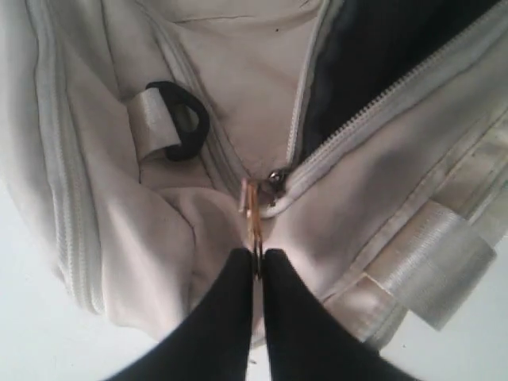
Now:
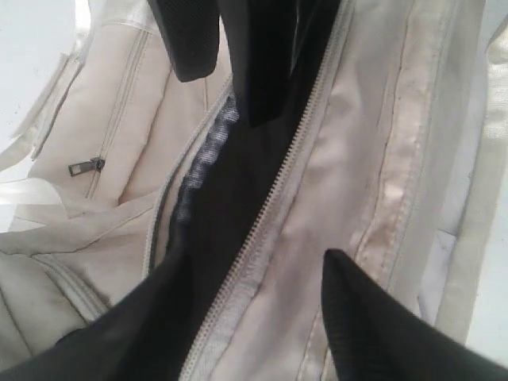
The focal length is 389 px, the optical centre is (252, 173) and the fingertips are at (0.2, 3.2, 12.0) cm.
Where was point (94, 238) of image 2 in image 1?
[184, 18]
